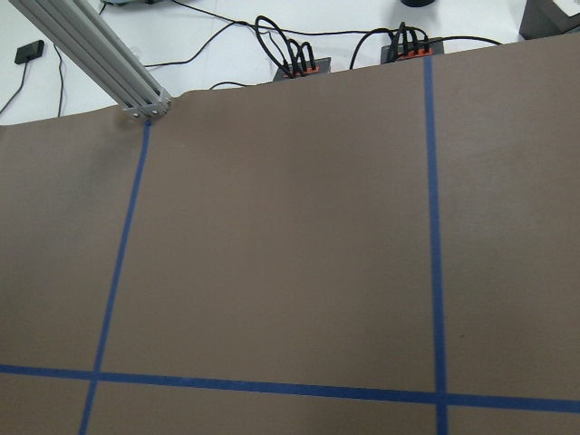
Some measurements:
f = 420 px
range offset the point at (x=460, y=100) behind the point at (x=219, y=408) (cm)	6.8
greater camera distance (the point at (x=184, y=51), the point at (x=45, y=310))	point at (x=184, y=51)
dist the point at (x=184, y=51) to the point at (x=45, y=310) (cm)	50.1
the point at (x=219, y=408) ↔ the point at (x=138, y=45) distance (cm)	67.7
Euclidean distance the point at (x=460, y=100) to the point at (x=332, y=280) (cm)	26.5
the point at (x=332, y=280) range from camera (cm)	45.3
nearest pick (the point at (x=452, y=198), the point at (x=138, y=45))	point at (x=452, y=198)
